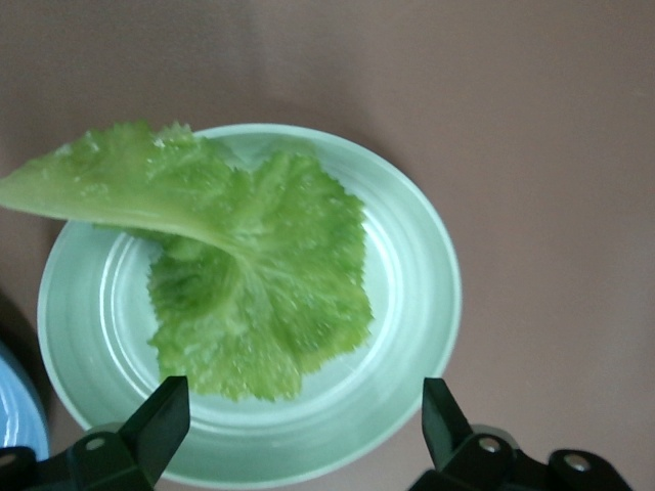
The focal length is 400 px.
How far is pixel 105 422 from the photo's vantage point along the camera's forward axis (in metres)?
0.195

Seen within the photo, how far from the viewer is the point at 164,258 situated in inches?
7.34

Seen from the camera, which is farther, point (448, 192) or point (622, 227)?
point (622, 227)

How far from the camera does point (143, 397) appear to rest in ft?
0.676

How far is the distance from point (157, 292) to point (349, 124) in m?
0.124

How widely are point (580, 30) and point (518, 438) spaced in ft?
0.898

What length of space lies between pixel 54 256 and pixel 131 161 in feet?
0.181

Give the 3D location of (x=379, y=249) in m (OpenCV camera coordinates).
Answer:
(0.026, 0.000, 0.210)

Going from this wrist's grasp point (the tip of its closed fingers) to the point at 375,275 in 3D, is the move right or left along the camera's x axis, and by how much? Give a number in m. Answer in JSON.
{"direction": "right", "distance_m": 0.034}

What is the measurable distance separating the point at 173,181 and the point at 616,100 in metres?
0.238

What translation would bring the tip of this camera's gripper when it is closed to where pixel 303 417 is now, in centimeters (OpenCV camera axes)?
(-0.6, 3.6, 6.8)

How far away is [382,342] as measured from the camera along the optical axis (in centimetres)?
22.8

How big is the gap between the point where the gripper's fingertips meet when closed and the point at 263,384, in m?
0.047

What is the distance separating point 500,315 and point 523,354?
0.040 m

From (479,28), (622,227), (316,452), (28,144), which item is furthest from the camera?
(622,227)

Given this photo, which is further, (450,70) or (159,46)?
(450,70)

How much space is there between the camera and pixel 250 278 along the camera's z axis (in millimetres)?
187

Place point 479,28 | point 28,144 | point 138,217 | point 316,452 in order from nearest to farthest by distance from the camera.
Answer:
point 138,217, point 28,144, point 479,28, point 316,452

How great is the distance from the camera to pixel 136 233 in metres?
0.176

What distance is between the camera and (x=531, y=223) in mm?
236

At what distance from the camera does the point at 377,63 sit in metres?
0.188

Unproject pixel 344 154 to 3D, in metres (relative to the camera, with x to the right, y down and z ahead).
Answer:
(0.006, -0.041, 0.172)

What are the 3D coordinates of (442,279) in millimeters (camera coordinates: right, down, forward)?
(59, 16, 208)

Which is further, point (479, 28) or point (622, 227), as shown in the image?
point (622, 227)

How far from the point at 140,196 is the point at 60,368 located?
9.6cm

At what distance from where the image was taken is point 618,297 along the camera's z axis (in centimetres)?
27.1

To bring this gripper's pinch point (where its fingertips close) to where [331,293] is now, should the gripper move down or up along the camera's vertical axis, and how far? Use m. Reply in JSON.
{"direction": "up", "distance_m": 0.040}
